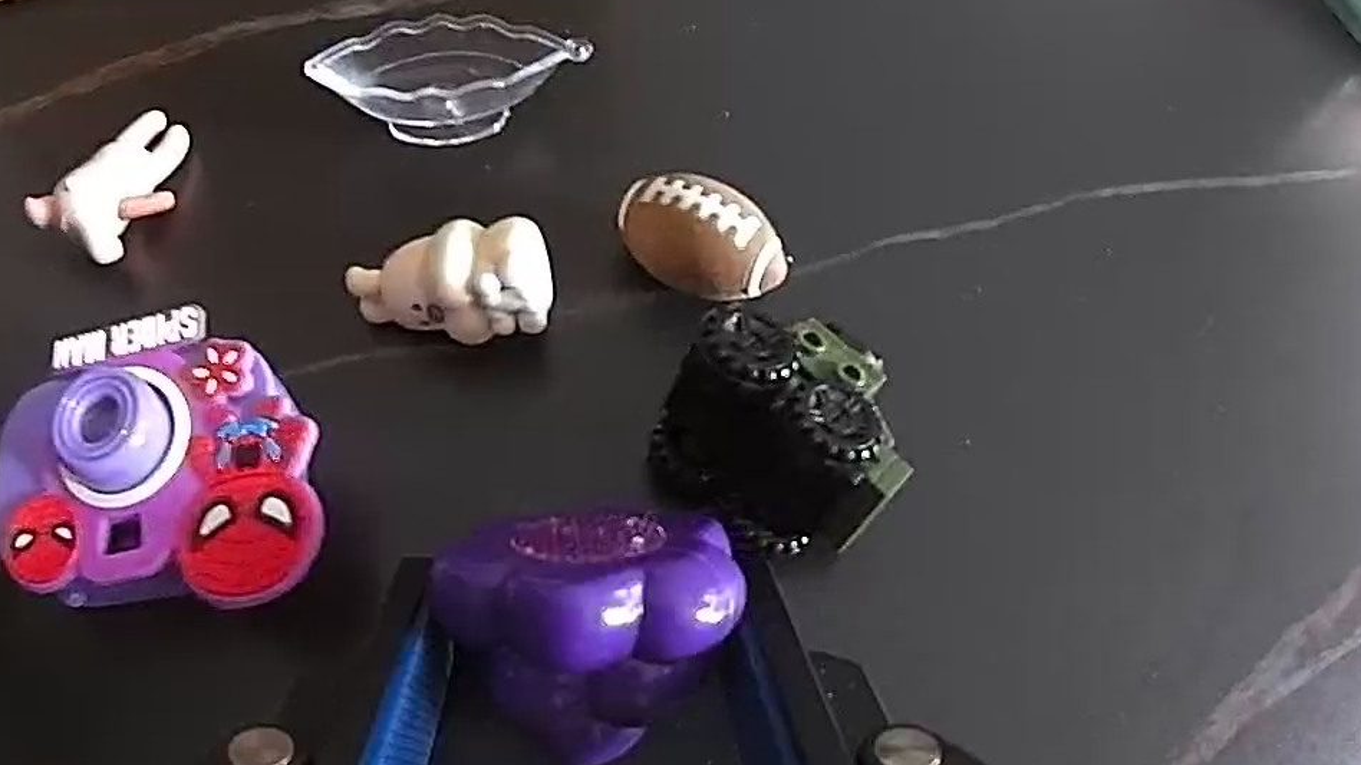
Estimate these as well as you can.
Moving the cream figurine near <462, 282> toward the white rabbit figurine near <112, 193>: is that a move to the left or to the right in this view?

left

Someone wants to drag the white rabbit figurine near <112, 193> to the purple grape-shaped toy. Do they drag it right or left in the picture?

right

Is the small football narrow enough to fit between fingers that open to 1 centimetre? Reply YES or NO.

NO

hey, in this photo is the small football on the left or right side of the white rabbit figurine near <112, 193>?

right

